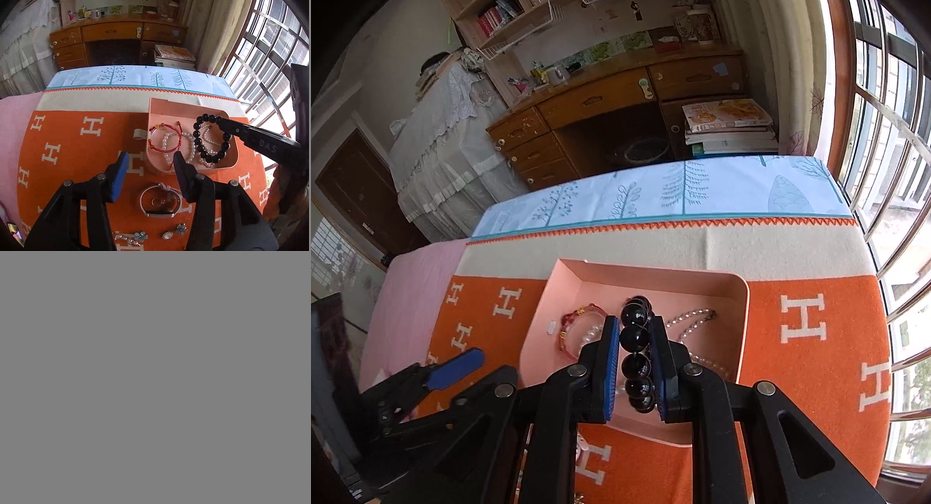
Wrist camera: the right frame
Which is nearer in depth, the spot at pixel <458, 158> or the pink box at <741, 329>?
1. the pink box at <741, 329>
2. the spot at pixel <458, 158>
1
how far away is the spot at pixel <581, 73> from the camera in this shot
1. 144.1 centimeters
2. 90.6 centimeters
2
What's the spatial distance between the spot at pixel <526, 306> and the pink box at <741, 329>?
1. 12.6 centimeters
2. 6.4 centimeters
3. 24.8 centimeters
3
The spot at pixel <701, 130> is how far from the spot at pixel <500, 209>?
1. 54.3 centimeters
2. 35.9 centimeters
1
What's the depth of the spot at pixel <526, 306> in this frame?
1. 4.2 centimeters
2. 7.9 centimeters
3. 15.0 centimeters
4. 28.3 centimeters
4
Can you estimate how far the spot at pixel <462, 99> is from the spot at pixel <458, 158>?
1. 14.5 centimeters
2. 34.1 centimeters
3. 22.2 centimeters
2
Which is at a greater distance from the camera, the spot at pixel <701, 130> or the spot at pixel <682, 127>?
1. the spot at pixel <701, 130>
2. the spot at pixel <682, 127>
2
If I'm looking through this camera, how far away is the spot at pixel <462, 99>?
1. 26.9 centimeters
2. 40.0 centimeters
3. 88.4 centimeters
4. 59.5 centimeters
3
